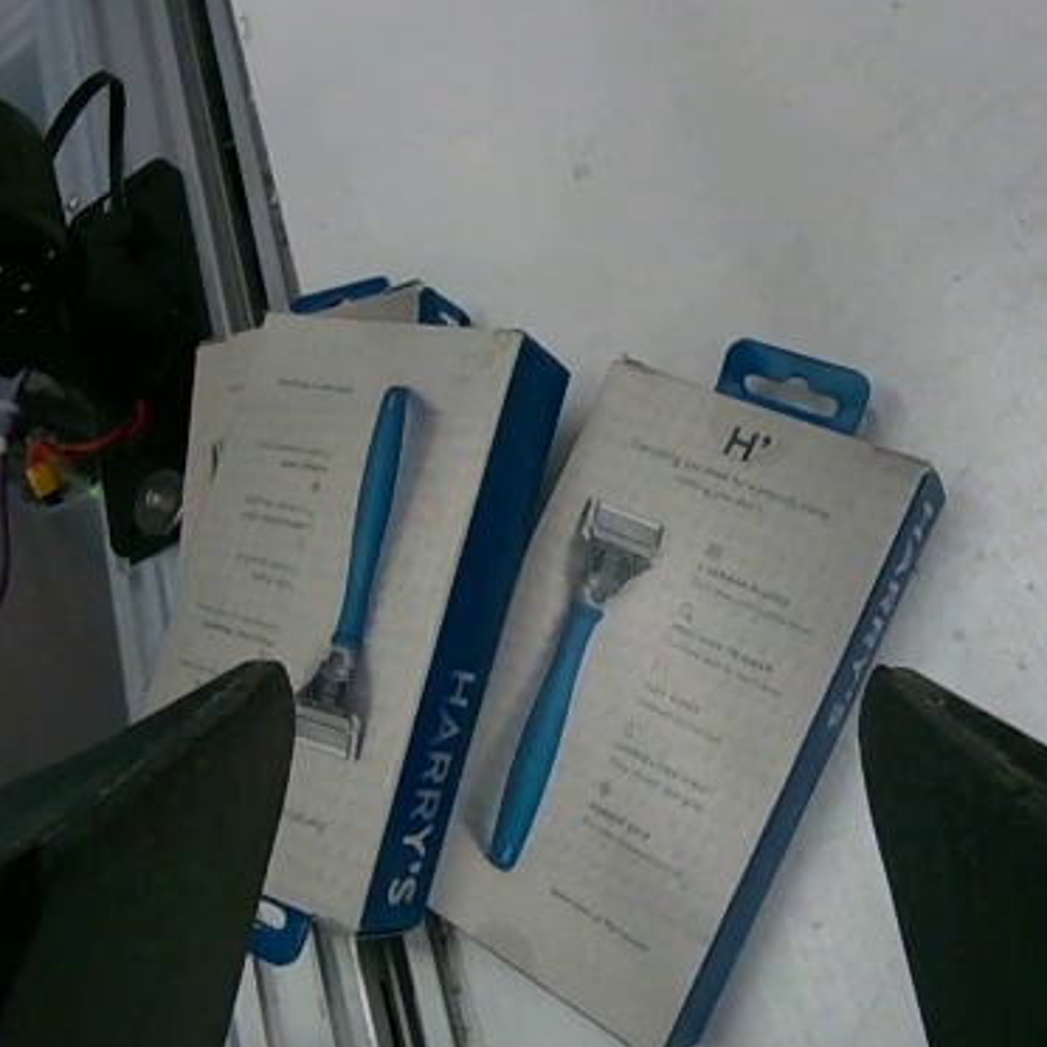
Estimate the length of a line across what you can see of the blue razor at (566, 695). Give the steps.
Actual size ≈ 11.6 cm
Edges: (509, 868), (627, 513)
Size in the image = √((627 - 509)² + (868 - 513)²) = 374 px
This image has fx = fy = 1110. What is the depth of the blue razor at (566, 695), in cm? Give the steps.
Distance = focal length · actual size / size in the image = 1110 · 11.6 / 374 = 34.4 cm
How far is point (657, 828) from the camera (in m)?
0.32
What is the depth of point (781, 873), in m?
0.34
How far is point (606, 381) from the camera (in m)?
0.37
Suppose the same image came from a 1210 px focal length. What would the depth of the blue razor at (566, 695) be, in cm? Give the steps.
Distance = focal length · actual size / size in the image = 1210 · 11.6 / 374 = 37.5 cm
